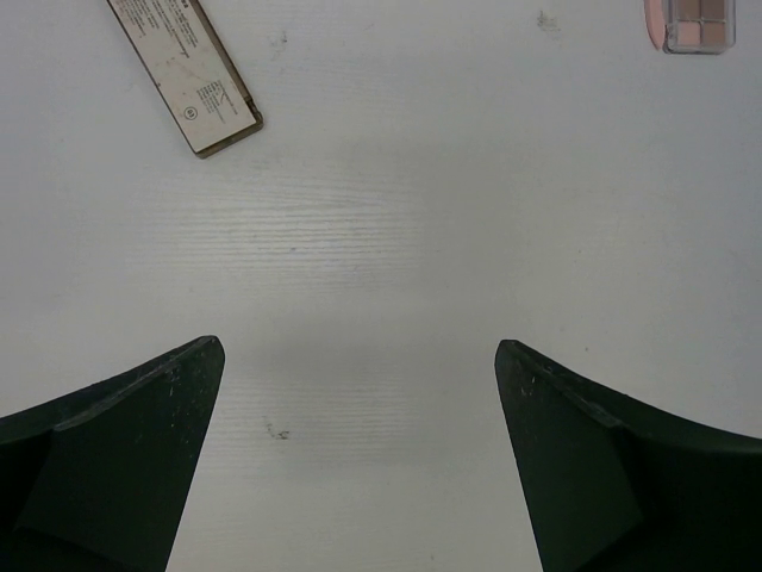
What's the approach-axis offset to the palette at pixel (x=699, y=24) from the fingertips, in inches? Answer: 11.8 in
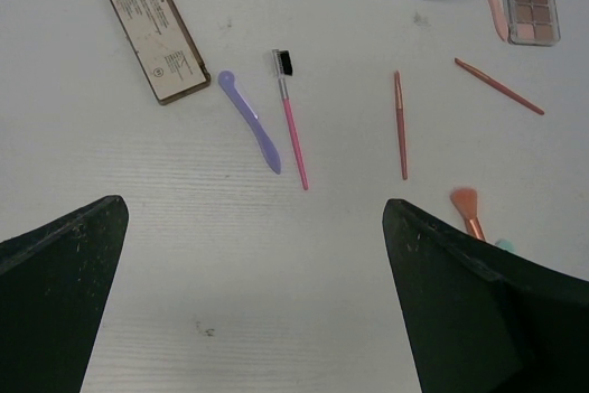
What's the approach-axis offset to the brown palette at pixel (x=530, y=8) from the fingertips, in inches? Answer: 12.9 in
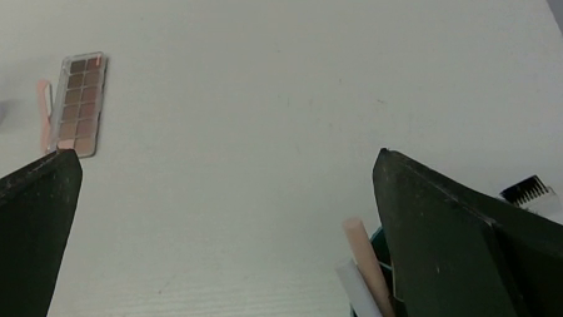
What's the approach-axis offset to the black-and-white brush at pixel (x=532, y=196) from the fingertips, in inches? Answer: 2.6 in
